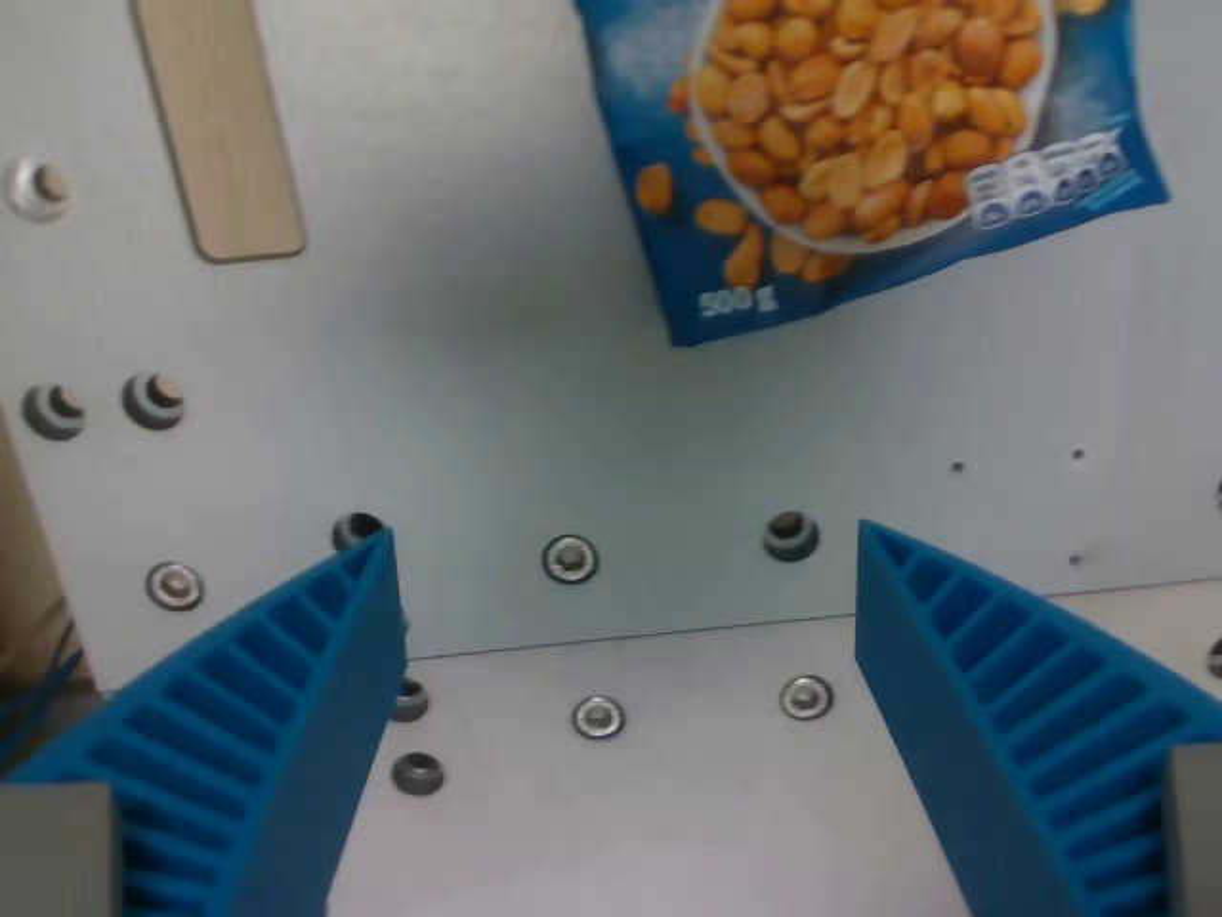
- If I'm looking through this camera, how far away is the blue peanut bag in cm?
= 29.5
